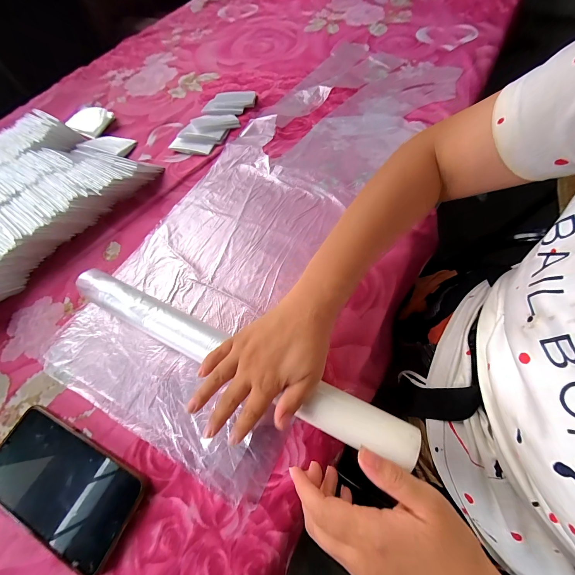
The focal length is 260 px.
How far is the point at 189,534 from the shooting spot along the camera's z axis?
226 mm

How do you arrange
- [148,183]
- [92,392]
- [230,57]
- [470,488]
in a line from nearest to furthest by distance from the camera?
1. [470,488]
2. [92,392]
3. [148,183]
4. [230,57]

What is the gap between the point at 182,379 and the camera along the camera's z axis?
0.931ft

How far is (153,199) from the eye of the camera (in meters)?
0.426

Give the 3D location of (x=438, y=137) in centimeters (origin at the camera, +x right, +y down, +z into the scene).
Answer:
(14.9, -14.7, 25.4)

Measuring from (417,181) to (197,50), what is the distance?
753 millimetres

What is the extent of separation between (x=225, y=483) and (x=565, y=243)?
1.115 ft

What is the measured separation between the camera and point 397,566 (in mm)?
156

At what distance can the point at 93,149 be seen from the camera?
46.9cm

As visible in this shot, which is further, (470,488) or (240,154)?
(240,154)

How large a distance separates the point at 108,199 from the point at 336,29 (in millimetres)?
722

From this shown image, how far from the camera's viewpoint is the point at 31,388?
0.969ft

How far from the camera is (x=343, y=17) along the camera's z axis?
0.706 m

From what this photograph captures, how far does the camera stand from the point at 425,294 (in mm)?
406

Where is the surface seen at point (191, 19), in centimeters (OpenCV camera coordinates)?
(-28.1, -78.8, 76.0)

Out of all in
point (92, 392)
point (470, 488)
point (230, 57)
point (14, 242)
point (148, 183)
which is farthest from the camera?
point (230, 57)

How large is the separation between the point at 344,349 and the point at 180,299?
215mm

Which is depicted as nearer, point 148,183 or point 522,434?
point 522,434

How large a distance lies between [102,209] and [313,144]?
1.195ft

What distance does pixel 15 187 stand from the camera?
390mm

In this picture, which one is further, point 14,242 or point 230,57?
point 230,57

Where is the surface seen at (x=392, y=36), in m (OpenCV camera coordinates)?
(0.252, -0.602, 0.620)

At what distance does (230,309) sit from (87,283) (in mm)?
174
